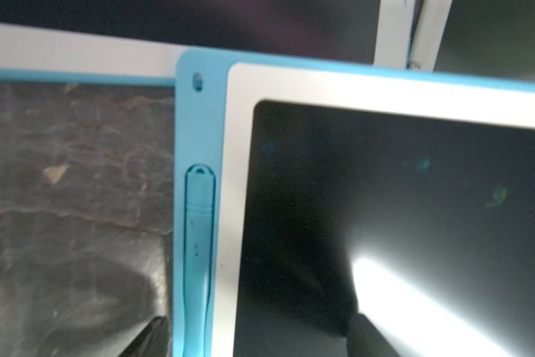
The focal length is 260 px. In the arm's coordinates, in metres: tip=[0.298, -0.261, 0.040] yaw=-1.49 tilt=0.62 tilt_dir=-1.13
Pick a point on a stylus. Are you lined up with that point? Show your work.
Stylus: pixel (200, 178)
Where the gripper would land, going straight down: (254, 331)
Error right in the image ≈ -0.013 m
Error up in the image ≈ 0.054 m
Image right, in the arm's axes = (cos(yaw), sin(yaw)) = (cos(-1.49), sin(-1.49)) = (0.081, -0.997)
Image up, in the arm's axes = (-sin(yaw), cos(yaw)) = (0.997, 0.081)
Move = error right × image right + error up × image up = -0.013 × (0.081, -0.997) + 0.054 × (0.997, 0.081) = (0.053, 0.017) m
Target = tip + move = (0.298, -0.261) + (0.053, 0.017) = (0.351, -0.244) m
Length of the move = √(0.053² + 0.017²) = 0.056 m
Lined up (within 0.02 m)? 0.056 ≥ 0.02, so no
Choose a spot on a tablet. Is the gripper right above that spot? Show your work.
Tablet: pixel (417, 200)
Where the gripper would land, going straight down: (254, 331)
Error right in the image ≈ 0.047 m
Error up in the image ≈ 0.047 m
Image right, in the arm's axes = (cos(yaw), sin(yaw)) = (cos(-1.49), sin(-1.49)) = (0.081, -0.997)
Image up, in the arm's axes = (-sin(yaw), cos(yaw)) = (0.997, 0.081)
Move = error right × image right + error up × image up = 0.047 × (0.081, -0.997) + 0.047 × (0.997, 0.081) = (0.051, -0.043) m
Target = tip + move = (0.298, -0.261) + (0.051, -0.043) = (0.349, -0.304) m
Length of the move = √(0.051² + (-0.043)²) = 0.067 m
Lined up (within 0.02 m)? 0.067 ≥ 0.02, so no
